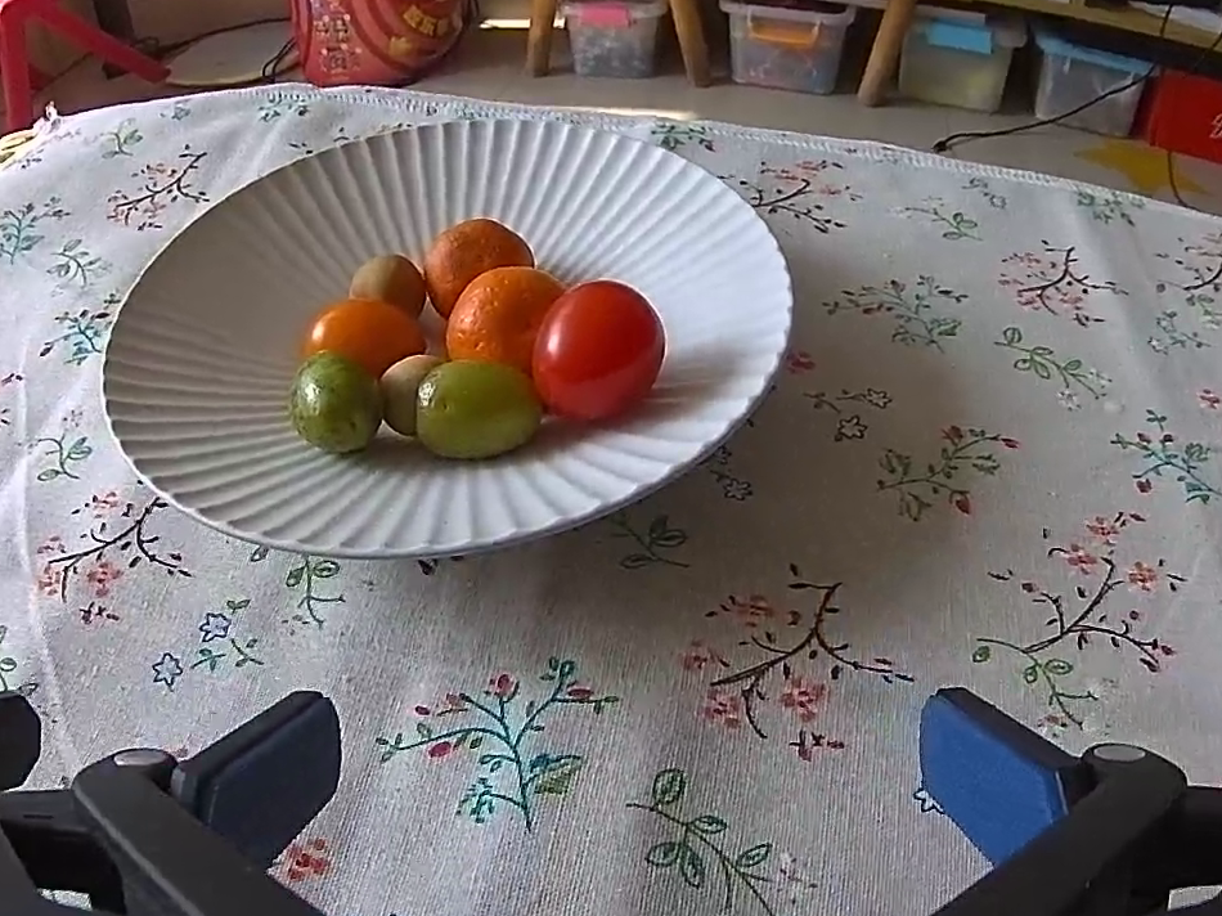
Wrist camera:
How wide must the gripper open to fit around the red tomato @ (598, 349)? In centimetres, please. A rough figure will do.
around 3cm
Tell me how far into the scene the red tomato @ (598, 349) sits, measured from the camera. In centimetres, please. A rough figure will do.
around 24cm
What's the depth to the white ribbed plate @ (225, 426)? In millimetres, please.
around 254mm
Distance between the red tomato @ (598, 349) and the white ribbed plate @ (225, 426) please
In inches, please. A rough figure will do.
around 4in
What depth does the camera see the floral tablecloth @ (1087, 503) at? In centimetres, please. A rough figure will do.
around 27cm
